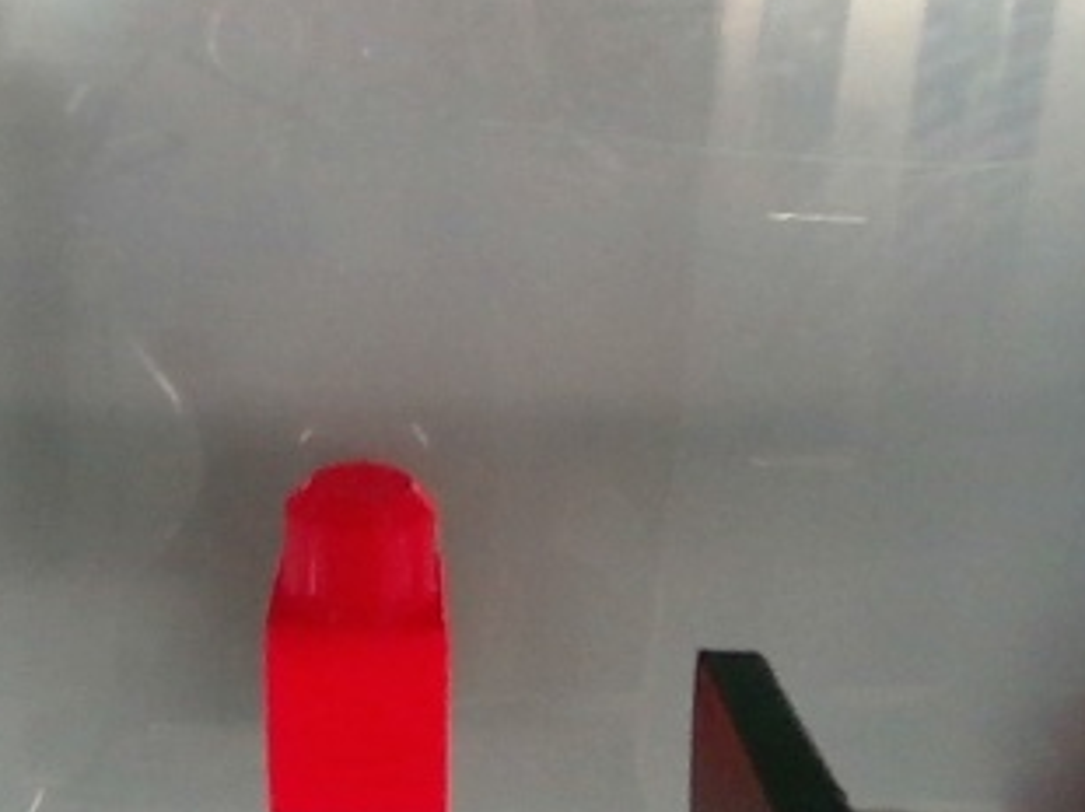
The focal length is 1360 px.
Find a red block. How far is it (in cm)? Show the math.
Location: (362, 642)
Endpoints: (264, 644), (449, 644)
Size in the image = 449 - 264 = 185 px
Actual size ≈ 3.1 cm
Distance = focal length × actual size / size in the image = 1360 × 3.1 / 185 = 22.8 cm
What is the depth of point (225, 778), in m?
0.270
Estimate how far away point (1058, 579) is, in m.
0.259
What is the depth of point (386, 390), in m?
0.254
